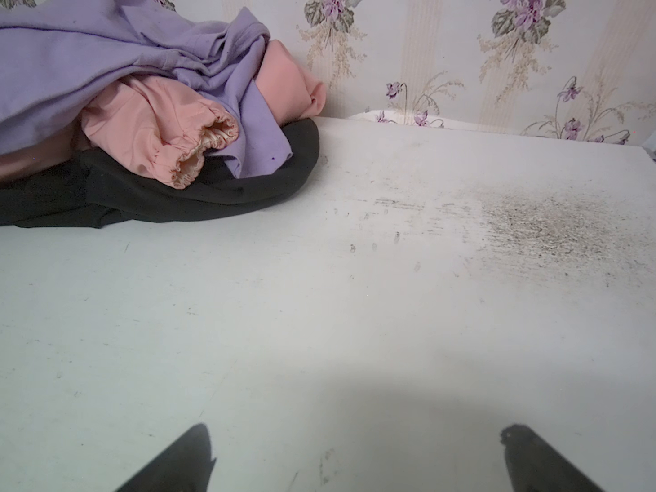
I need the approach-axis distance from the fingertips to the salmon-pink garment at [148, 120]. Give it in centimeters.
About 21.3 centimeters
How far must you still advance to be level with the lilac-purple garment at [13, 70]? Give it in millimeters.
About 219 millimeters
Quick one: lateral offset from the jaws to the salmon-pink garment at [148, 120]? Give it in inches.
Left: 6.6 inches
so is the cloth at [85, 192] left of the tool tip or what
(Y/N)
Y
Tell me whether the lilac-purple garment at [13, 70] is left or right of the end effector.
Left
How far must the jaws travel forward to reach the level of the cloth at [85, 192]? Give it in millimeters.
About 207 millimeters
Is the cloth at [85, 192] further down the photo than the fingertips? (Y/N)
N
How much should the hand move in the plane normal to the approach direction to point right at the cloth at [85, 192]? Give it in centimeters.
Left: 23.6 centimeters / up: 2.3 centimeters
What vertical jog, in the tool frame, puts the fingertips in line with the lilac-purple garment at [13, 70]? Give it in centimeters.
Up: 11.0 centimeters
